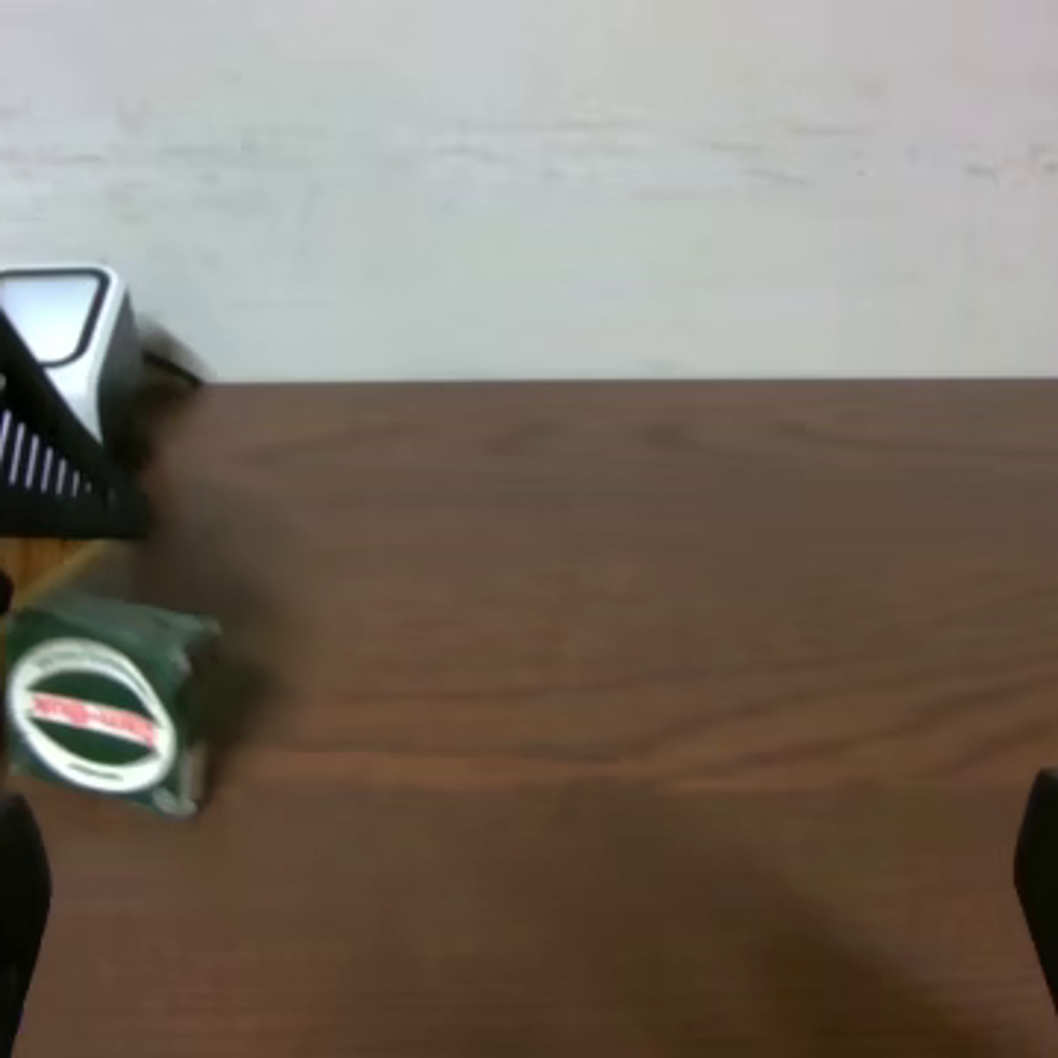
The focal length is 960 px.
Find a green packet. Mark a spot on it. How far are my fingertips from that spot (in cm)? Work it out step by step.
Where the fingertips would meet: at (512, 875), depth ≈ 9.5 cm
Green packet: at (95, 689), depth ≈ 28.3 cm
Ahead = object depth - fingertip depth = 28.3 - 9.5 = 18.8 cm
Right of the fingertips ≈ -12.4 cm
Down from the fingertips ≈ 1.4 cm
Total distance = √(ahead² + right² + down²) = √(18.8² + (-12.4)² + 1.4²) = 22.6 cm
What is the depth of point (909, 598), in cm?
40.3
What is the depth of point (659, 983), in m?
0.256
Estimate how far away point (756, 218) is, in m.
0.557
